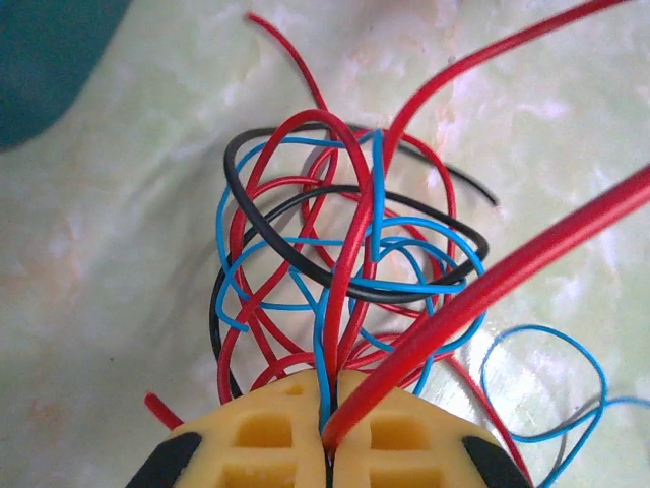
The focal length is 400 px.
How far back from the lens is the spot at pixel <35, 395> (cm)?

Roughly 13.8 cm.

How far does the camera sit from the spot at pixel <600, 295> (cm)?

Approximately 17.8 cm.

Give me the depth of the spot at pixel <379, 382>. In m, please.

Looks like 0.054 m.

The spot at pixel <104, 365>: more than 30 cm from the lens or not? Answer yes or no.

no

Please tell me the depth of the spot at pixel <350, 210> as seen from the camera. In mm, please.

The camera is 169 mm from the spot at pixel <350, 210>.

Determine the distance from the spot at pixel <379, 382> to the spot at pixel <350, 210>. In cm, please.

About 12.0 cm.

